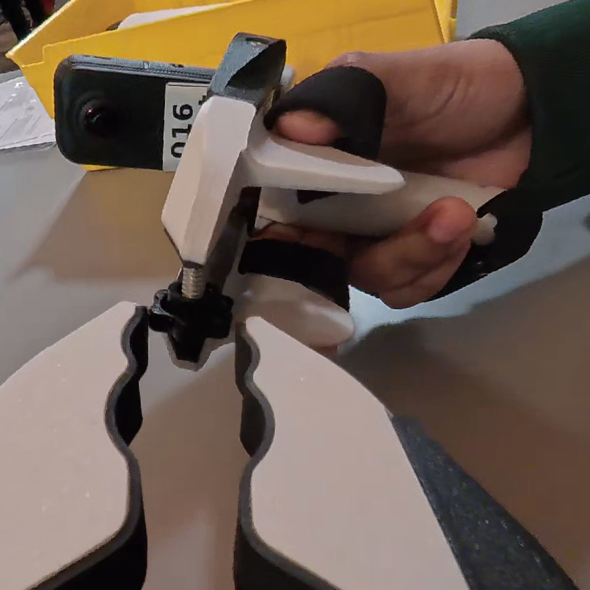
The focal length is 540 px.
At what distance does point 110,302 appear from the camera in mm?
314

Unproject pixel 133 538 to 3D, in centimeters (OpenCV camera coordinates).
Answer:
(-2.2, 3.3, 6.7)

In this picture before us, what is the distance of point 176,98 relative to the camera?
9.56 inches

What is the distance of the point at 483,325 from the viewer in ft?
0.841

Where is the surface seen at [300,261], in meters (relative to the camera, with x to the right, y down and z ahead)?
(-0.001, -0.010, 0.202)

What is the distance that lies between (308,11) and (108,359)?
11.58 inches

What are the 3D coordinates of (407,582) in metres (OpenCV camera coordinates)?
(0.013, 0.036, 0.066)

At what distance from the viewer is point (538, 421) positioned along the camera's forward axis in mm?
217

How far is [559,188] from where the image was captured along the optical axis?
24.8cm

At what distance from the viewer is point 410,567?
68 millimetres

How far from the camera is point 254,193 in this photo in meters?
0.212

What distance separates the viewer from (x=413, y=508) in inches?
3.02

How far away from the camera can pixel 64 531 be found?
0.065 meters
